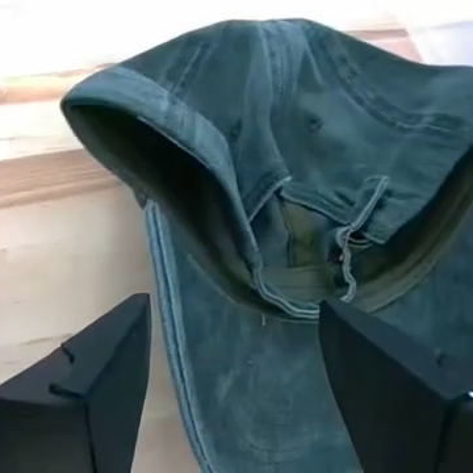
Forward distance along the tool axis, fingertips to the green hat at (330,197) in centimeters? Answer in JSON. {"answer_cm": 11.9}
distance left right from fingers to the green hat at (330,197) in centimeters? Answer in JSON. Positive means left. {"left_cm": -5.6}
